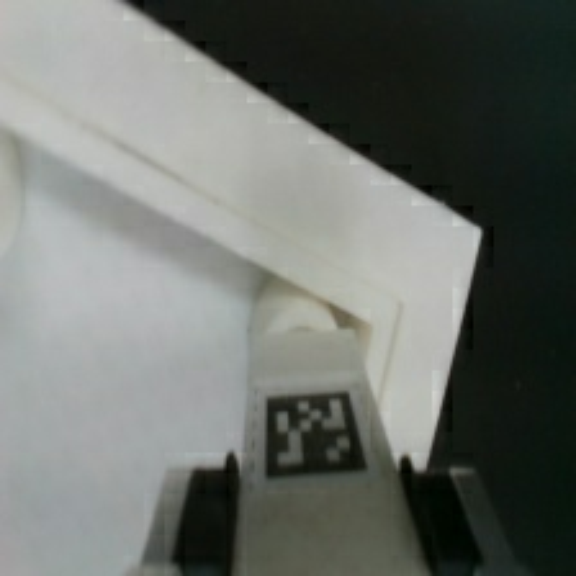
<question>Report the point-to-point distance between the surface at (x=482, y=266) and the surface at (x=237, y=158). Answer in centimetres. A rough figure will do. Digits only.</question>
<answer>10</answer>
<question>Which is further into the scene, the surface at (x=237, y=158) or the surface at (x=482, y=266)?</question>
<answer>surface at (x=482, y=266)</answer>
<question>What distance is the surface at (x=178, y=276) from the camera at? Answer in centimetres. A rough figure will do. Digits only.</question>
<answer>15</answer>
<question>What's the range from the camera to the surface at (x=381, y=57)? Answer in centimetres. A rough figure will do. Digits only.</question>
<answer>15</answer>
